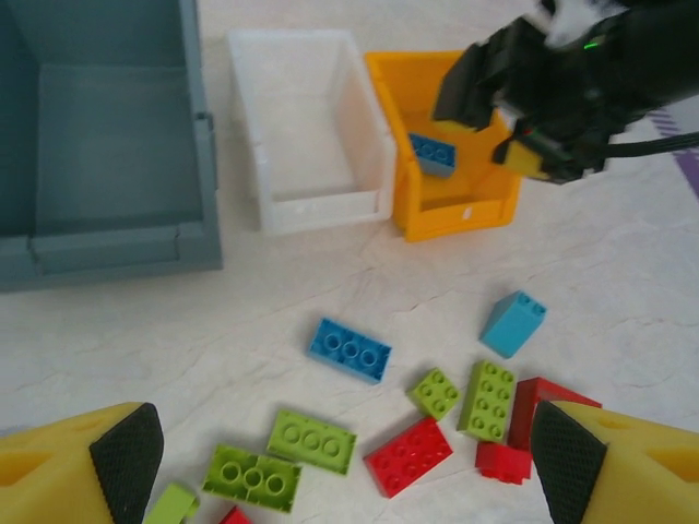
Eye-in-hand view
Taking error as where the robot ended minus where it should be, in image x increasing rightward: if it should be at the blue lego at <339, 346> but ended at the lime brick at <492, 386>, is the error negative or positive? positive
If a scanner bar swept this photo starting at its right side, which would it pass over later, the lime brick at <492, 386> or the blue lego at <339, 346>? the blue lego
